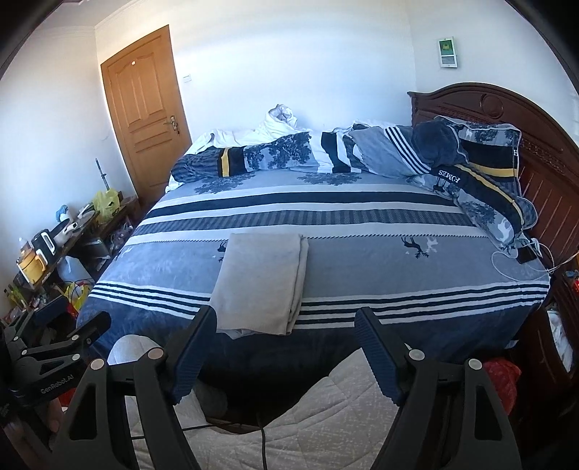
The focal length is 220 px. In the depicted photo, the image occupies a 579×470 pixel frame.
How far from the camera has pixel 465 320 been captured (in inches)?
16.54

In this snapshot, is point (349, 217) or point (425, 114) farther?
point (425, 114)

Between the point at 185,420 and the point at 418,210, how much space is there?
3.209ft

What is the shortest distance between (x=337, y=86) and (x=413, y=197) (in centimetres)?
156.4

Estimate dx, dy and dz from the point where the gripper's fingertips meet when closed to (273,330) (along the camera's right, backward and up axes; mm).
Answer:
(-27, -331, -139)

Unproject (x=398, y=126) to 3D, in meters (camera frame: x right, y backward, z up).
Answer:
(0.548, -0.854, 0.594)

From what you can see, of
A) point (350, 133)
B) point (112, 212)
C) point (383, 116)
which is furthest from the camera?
point (383, 116)

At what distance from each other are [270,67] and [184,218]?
1.72 meters

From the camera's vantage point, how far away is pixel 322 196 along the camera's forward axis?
0.93 m

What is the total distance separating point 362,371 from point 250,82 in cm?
229.6

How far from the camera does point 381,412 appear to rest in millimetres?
224

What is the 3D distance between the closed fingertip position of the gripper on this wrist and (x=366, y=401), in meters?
0.25

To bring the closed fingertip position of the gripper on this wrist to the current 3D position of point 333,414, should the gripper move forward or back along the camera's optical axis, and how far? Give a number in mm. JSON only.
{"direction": "forward", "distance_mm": 124}

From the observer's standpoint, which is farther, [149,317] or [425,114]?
[425,114]

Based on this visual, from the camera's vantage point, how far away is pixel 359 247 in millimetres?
655

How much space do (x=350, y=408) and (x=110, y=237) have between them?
2.06 m

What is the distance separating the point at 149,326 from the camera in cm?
50.5

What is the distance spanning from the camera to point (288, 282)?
1.775ft

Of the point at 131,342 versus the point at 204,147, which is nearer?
the point at 131,342

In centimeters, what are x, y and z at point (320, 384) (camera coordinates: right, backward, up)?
(6.2, -33.7, -23.8)

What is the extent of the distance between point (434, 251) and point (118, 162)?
3.10 metres

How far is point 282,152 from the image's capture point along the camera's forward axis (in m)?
1.21

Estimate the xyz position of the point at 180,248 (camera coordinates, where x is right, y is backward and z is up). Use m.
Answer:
(-0.389, -0.763, 0.003)

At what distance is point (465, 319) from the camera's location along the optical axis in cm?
42.1

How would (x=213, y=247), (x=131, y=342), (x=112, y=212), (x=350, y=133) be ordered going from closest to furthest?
1. (x=131, y=342)
2. (x=213, y=247)
3. (x=350, y=133)
4. (x=112, y=212)

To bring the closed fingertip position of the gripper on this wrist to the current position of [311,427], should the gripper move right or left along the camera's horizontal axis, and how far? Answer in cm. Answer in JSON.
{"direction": "right", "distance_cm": 3.5}

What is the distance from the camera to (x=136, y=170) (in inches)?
86.95
